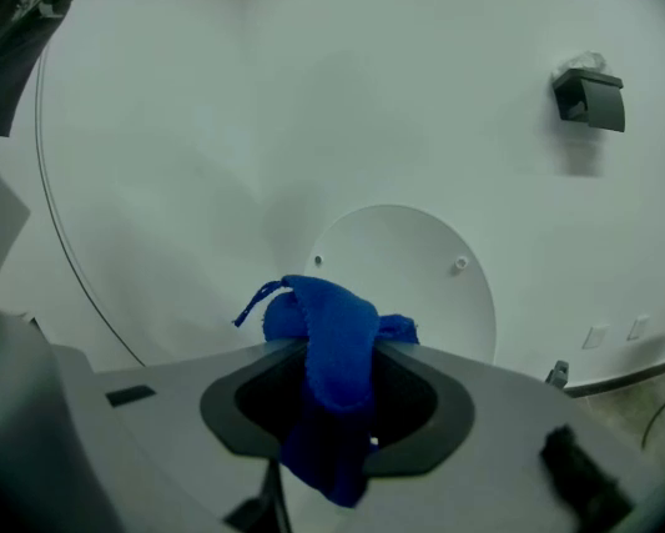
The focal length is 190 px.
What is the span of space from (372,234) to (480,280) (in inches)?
6.71

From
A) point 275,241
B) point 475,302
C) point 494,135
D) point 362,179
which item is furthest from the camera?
point 275,241

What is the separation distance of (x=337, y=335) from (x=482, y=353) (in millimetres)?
255

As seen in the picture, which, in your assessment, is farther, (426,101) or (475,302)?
(426,101)

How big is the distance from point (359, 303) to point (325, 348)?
0.031 meters

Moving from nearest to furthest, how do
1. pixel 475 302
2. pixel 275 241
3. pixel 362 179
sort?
pixel 475 302, pixel 362 179, pixel 275 241

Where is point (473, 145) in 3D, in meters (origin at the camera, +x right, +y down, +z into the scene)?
(0.346, -0.287, 0.336)

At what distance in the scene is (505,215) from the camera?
35.8 cm

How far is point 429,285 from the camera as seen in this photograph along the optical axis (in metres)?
0.258

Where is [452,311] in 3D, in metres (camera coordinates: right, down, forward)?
(0.169, 0.067, 0.241)

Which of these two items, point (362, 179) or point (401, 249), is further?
point (362, 179)

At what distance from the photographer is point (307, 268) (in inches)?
14.89

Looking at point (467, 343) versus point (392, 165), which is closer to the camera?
point (467, 343)

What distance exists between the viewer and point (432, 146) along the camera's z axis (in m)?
0.389

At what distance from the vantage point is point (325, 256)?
351 millimetres

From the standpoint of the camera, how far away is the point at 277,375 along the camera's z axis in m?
0.077

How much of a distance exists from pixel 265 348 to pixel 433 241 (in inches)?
9.49

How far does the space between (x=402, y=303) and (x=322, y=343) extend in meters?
0.233

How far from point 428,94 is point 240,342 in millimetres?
1073

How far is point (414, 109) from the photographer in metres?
0.368

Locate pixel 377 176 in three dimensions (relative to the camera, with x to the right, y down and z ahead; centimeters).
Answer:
(12.9, -25.6, 49.3)

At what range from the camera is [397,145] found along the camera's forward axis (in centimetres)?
43.1

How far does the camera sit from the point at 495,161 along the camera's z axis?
32.3cm
